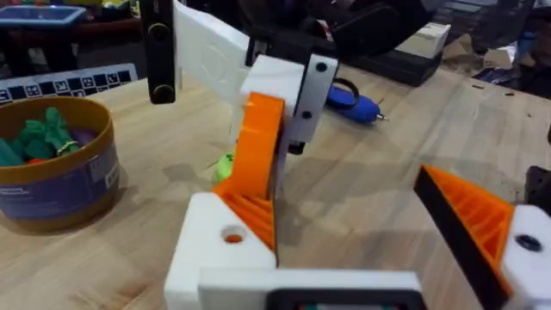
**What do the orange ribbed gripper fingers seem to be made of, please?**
Plastic or a rubbery material

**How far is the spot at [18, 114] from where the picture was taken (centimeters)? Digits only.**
35.9

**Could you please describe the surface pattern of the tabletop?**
The tabletop has a pale wood-grain pattern.

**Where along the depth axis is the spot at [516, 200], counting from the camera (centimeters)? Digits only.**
44.6

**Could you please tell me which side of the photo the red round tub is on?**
The round tub is on the left side, but it is brownish-yellow with a purple label rather than red.

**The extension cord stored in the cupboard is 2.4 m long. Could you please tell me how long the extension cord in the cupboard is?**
The extension cord in the cupboard is 2.4 m long.

